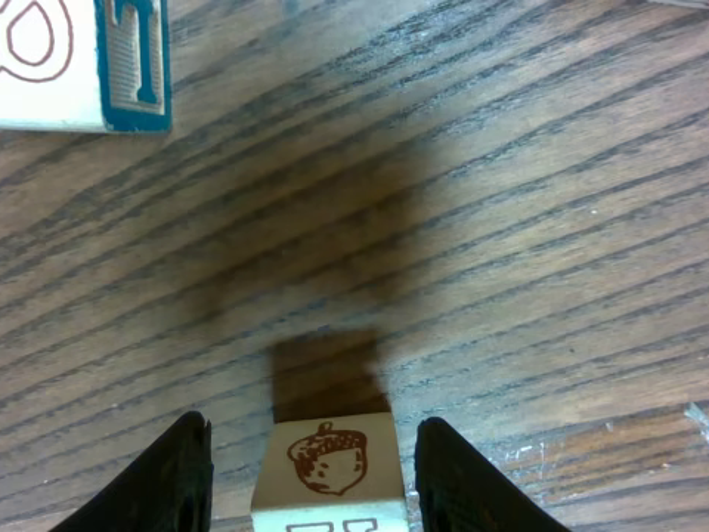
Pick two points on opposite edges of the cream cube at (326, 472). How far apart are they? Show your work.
True size: about 2.9 cm
Endpoints: (260, 472), (401, 472)
Apparent size = 401 - 260 = 141 px
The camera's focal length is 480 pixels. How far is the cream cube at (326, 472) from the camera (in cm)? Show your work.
Depth = focal length * true size / apparent size = 480 * 2.9 / 141 = 9.9 cm
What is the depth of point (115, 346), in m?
0.118
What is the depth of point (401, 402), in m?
0.118
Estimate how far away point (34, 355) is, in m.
0.120
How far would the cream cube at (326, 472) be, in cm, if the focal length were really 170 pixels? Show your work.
Depth = focal length * true size / apparent size = 170 * 2.9 / 141 = 3.5 cm
